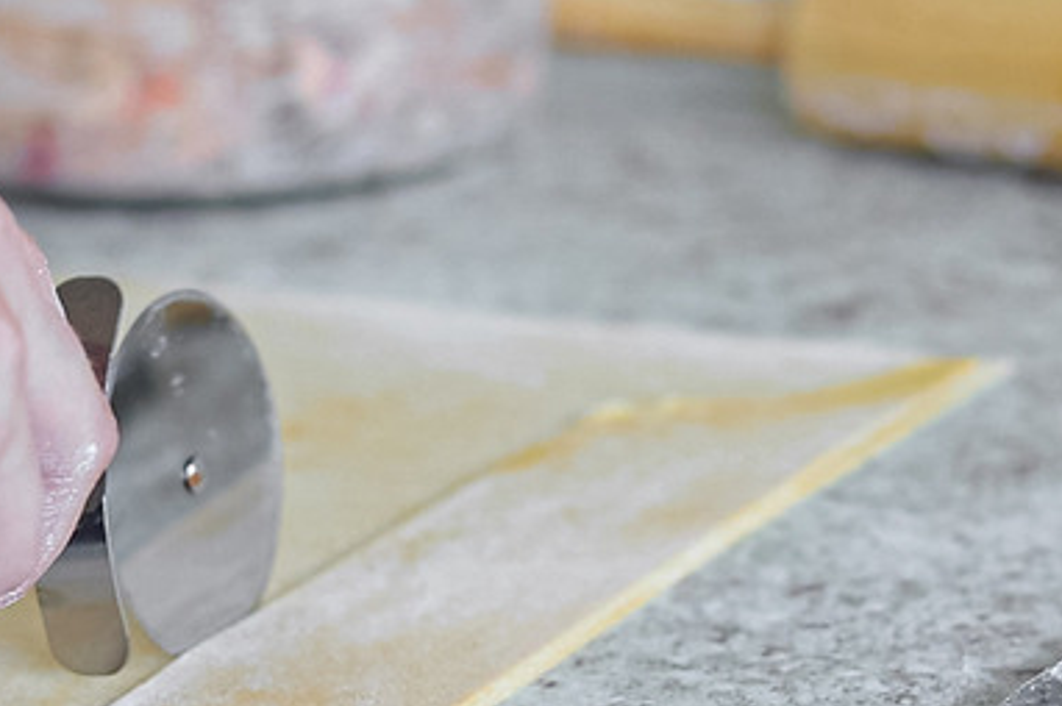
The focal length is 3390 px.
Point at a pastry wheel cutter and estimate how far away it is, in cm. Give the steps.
Location: (168, 482)
Edge pixels: (118, 671), (190, 293)
Size in the image = sqrt((190 - 118)^2 + (671 - 293)^2) = 385 px
Real size ≈ 6.6 cm
Distance from the camera = focal length * real size / size in the image = 3390 * 6.6 / 385 = 58.1 cm
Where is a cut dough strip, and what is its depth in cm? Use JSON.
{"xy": [429, 635], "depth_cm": 59.7}
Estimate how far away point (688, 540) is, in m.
0.64
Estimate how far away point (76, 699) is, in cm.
57.9
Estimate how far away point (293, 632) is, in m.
0.60
